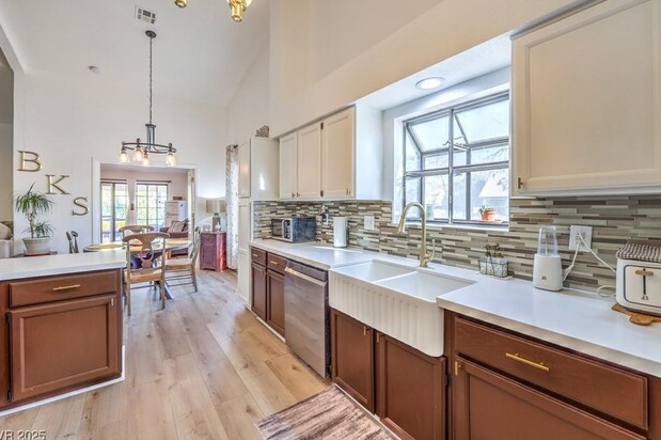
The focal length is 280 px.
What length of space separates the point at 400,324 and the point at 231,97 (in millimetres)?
6030

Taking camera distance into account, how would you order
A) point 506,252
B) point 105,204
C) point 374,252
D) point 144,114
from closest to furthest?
point 506,252, point 374,252, point 144,114, point 105,204

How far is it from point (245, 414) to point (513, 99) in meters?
2.36

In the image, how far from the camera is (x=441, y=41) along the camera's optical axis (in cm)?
166

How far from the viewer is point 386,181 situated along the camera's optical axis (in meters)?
2.52

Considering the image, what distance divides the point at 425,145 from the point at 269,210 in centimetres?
210

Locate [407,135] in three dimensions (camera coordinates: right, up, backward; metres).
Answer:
(0.66, 0.73, -2.46)

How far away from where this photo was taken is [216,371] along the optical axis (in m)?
2.27

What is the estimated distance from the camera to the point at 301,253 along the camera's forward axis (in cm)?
248

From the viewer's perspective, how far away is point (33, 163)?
460cm

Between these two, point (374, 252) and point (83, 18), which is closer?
point (374, 252)

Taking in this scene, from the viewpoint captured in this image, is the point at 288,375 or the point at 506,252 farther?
the point at 288,375

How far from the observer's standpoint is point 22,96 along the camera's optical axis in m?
4.51

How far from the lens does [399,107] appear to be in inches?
93.5

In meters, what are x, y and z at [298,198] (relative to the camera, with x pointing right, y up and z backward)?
(-0.35, 0.23, -3.06)

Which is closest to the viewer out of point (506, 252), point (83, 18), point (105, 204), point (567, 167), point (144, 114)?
point (567, 167)

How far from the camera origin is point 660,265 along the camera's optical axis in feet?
3.44

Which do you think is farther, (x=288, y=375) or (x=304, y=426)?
(x=288, y=375)

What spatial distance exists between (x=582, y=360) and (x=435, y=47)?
1670 mm

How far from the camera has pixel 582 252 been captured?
56.3 inches

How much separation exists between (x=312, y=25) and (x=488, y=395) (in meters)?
3.68

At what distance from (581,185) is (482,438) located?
1.14m

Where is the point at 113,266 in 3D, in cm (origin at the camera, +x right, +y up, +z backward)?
(-155, -33, -200)
